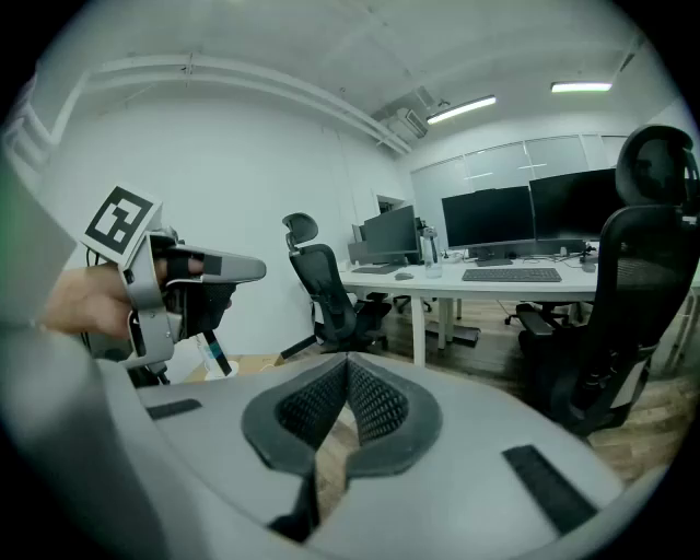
If I drew a straight line from the spot at pixel (x=341, y=216) to the spot at pixel (x=253, y=133), how long would it be, in m? Number only.
1.43

Estimate depth: the spot at pixel (x=253, y=133). Report lengths in m. Number only.
1.26

Please give distance of the spot at pixel (x=468, y=326) from the spot at pixel (x=493, y=307). Report lengths in m. Number only.
0.56

Estimate the distance between the camera and the spot at pixel (x=448, y=206). Report lengths in m. Number only.
0.88

